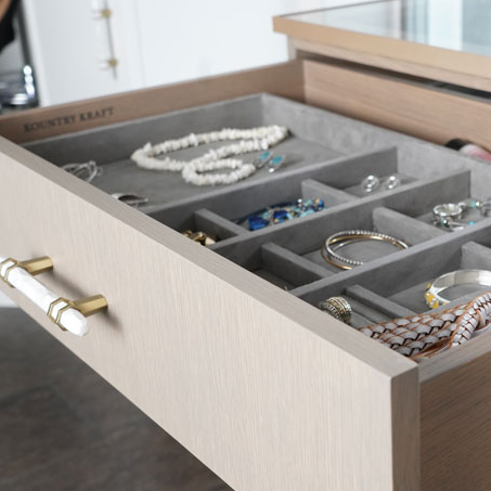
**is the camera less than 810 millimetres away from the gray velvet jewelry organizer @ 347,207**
No

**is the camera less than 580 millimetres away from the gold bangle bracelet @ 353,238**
No

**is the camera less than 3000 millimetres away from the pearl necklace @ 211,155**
Yes

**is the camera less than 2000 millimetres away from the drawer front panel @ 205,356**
Yes

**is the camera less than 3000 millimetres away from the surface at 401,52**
Yes

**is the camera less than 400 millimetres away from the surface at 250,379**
No

